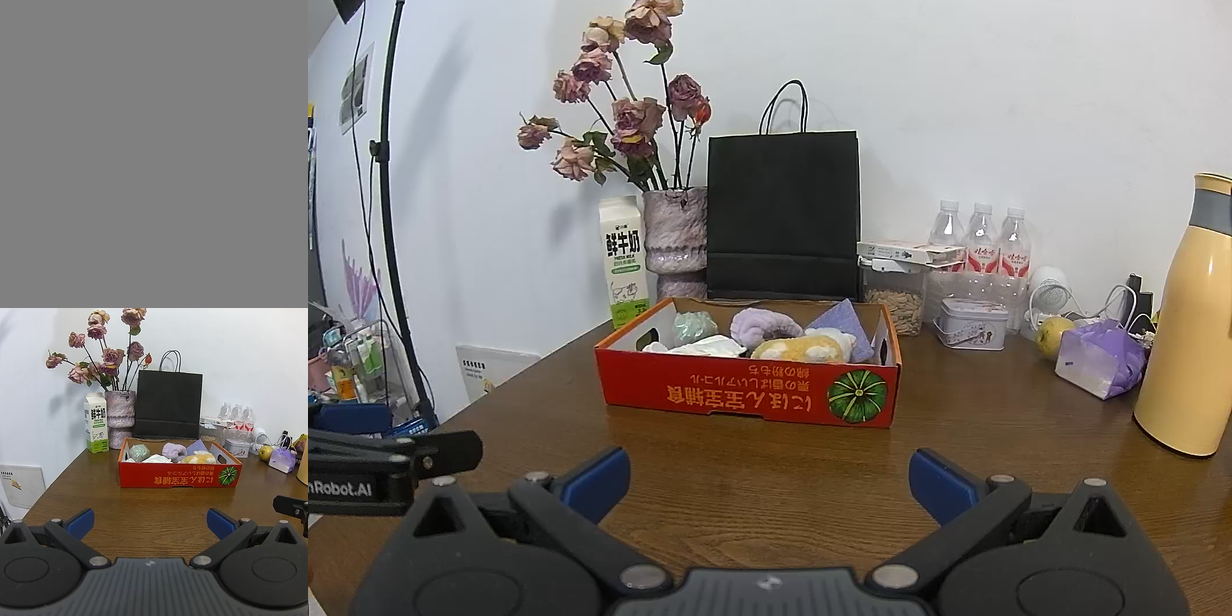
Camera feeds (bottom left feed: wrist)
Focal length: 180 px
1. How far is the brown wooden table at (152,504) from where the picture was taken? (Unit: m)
0.379
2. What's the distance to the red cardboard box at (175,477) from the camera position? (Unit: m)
0.434
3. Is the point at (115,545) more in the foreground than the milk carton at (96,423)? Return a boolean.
True
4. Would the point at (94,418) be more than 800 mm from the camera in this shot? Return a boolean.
False
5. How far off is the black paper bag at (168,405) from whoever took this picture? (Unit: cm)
66.1
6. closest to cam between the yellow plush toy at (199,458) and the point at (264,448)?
yellow plush toy at (199,458)
